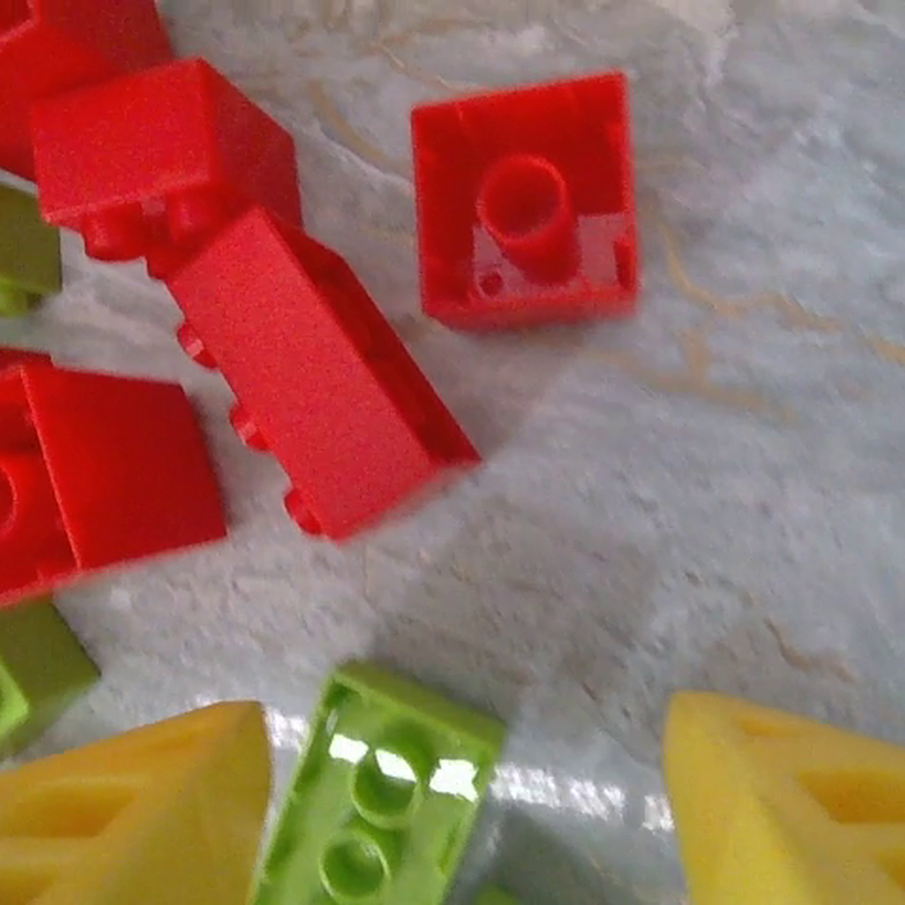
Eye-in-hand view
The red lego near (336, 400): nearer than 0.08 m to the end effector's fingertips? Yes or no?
Yes.
